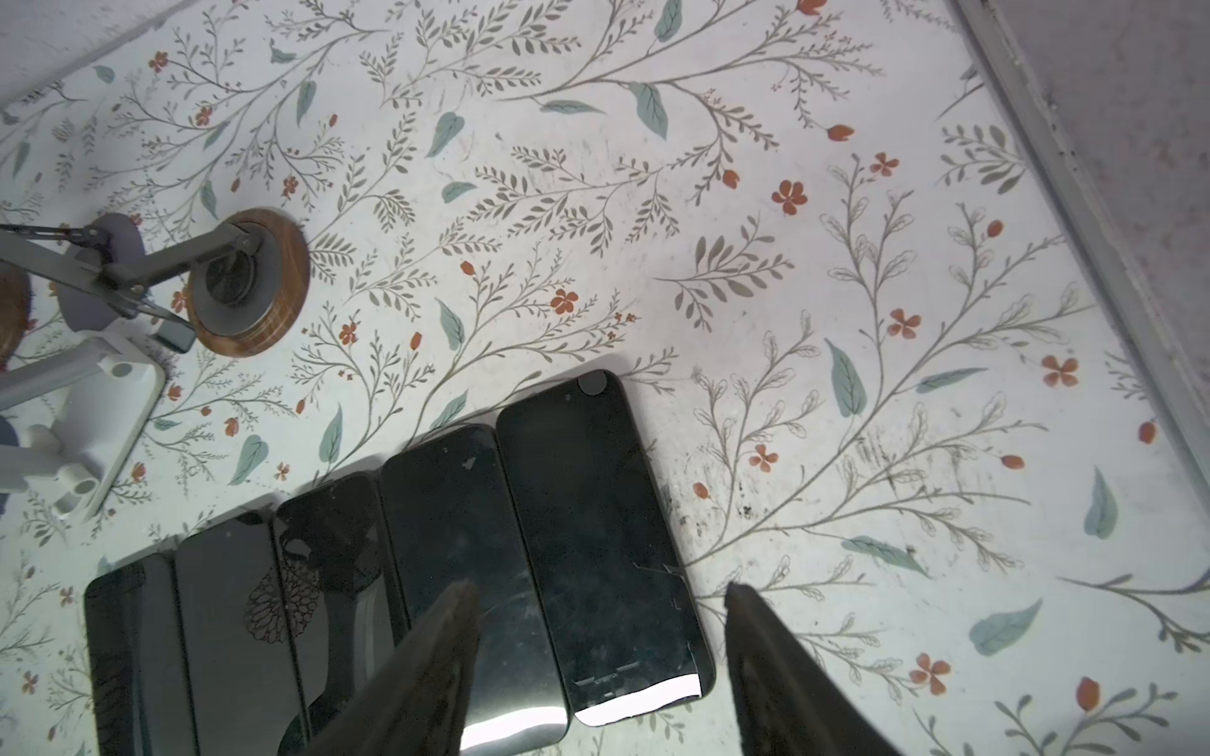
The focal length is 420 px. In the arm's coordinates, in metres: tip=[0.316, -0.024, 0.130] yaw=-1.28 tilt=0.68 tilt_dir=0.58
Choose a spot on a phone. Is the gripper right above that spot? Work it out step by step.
Phone: pixel (632, 652)
Going straight down, the gripper lands at: (648, 525)
Gap right in the picture ≈ -0.008 m
Gap up in the picture ≈ -0.053 m
Picture right, in the arm's axes = (cos(yaw), sin(yaw)) = (cos(-1.28), sin(-1.28)) = (0.287, -0.958)
Picture up, in the arm's axes = (-sin(yaw), cos(yaw)) = (0.958, 0.287)
Move = gap right * picture right + gap up * picture up = -0.008 * (0.287, -0.958) + (-0.053) * (0.958, 0.287) = (-0.053, -0.008) m
Goal = tip + move = (0.316, -0.024) + (-0.053, -0.008) = (0.263, -0.032) m
Length of the move = sqrt((-0.053)^2 + (-0.008)^2) = 0.054 m
Lined up (within 0.02 m)? 0.054 >= 0.02, so no
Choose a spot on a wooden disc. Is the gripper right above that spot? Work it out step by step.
Wooden disc: pixel (246, 344)
Going straight down, the gripper lands at: (648, 525)
Gap right in the picture ≈ -0.251 m
Gap up in the picture ≈ 0.095 m
Picture right, in the arm's axes = (cos(yaw), sin(yaw)) = (cos(-1.28), sin(-1.28)) = (0.287, -0.958)
Picture up, in the arm's axes = (-sin(yaw), cos(yaw)) = (0.958, 0.287)
Move = gap right * picture right + gap up * picture up = -0.251 * (0.287, -0.958) + 0.095 * (0.958, 0.287) = (0.019, 0.268) m
Goal = tip + move = (0.316, -0.024) + (0.019, 0.268) = (0.335, 0.244) m
Length of the move = sqrt(0.019^2 + 0.268^2) = 0.269 m
Lined up (within 0.02 m)? 0.269 >= 0.02, so no
